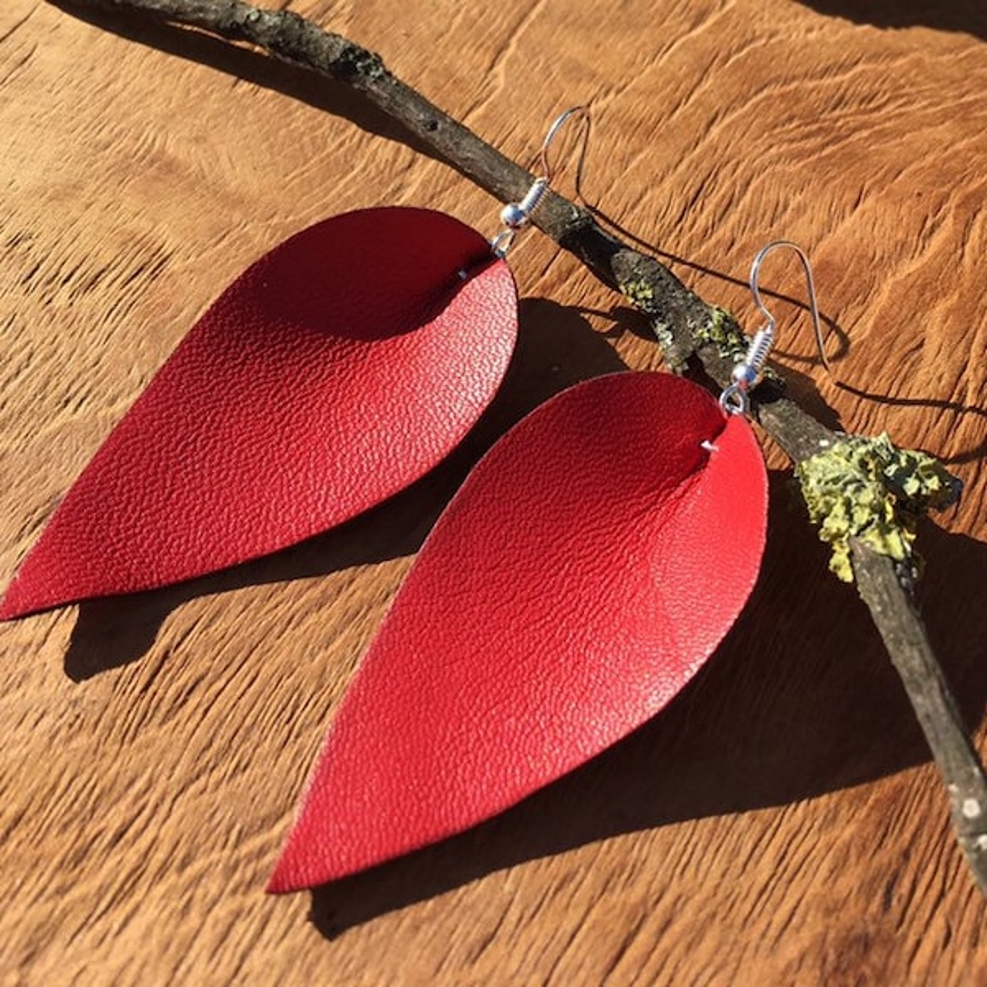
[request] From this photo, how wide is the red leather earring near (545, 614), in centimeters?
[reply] 2.9 cm
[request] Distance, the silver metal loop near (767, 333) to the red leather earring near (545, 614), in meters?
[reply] 0.039 m
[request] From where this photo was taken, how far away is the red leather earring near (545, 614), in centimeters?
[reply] 18.8 cm
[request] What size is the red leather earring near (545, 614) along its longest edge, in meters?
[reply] 0.083 m
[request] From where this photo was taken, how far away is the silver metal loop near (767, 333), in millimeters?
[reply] 195 mm
